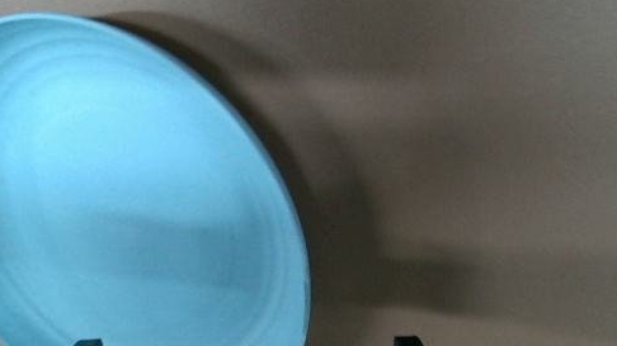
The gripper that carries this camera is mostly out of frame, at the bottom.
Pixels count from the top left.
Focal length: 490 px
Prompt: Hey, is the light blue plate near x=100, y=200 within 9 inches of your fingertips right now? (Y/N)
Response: Y

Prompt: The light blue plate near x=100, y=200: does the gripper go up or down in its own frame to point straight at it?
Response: up

